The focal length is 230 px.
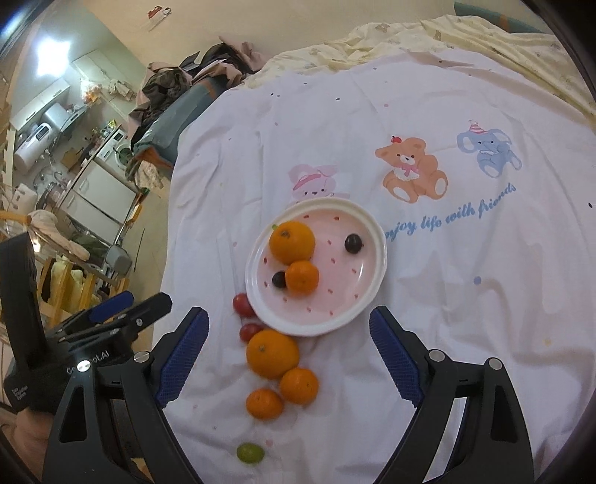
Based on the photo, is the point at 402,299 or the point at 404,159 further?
the point at 404,159

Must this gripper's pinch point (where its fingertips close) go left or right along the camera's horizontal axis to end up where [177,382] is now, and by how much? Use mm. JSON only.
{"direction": "left", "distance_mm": 45}

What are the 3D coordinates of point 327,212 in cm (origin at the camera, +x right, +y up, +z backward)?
(5.7, 5.3, -33.4)

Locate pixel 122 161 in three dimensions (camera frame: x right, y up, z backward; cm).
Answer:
(-197.2, 102.9, -205.1)

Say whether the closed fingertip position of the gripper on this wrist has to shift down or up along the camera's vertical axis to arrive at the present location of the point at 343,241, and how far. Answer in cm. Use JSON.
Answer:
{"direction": "up", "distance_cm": 4.6}

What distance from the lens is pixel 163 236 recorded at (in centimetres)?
152.6

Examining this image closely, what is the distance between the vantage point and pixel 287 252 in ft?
0.98

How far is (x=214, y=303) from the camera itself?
1.124 feet

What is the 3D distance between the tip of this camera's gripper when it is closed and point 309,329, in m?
0.14

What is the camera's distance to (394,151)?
13.06 inches

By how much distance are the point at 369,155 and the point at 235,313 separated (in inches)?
13.16

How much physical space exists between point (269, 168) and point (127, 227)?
92.69 inches

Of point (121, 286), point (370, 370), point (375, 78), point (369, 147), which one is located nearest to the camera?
point (370, 370)

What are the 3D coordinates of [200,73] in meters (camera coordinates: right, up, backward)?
(-0.372, 0.729, -0.704)

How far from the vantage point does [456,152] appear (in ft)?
0.90

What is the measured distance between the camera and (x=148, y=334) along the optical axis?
113.4 centimetres

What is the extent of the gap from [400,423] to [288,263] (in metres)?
0.24

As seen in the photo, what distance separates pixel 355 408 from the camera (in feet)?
0.63

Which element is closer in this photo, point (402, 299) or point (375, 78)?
point (402, 299)

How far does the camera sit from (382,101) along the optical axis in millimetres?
405

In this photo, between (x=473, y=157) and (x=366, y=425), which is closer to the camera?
(x=366, y=425)

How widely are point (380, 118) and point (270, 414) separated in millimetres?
521

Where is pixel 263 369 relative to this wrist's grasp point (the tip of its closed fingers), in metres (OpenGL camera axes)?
(-0.031, -0.104, -0.108)

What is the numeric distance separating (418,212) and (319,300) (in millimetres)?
179

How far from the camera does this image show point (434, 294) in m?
0.22

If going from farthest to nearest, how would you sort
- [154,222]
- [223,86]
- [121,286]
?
[154,222], [121,286], [223,86]

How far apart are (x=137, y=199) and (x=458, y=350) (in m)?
2.92
